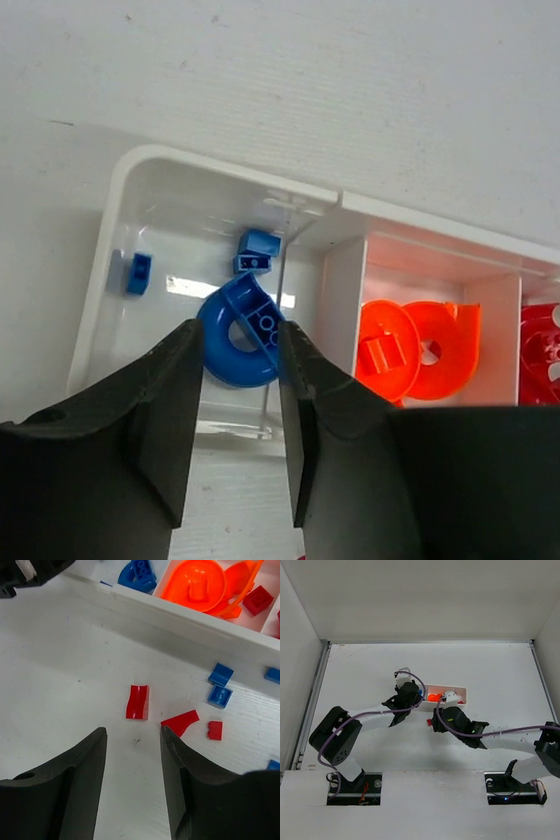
Only counting the approach direction, the blue round lego at (234, 350) is forward of the fingertip plane by 25 millimetres.
Seen from the wrist camera, the blue round lego at (234, 350) is offset from the fingertips by 8 millimetres to the left.
